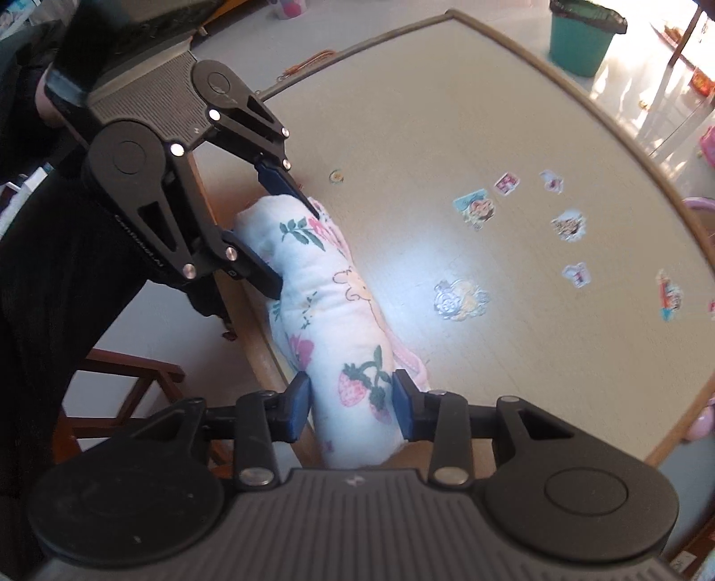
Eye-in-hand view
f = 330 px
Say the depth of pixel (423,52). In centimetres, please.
Looks like 28.4cm.
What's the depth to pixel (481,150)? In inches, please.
Somewhere near 9.4in.
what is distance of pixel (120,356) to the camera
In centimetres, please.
About 53.3cm.
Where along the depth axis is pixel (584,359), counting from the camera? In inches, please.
It's roughly 7.3in from the lens.
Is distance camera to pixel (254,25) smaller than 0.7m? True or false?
False
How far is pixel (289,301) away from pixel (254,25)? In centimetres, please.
It comes to 167.0cm.
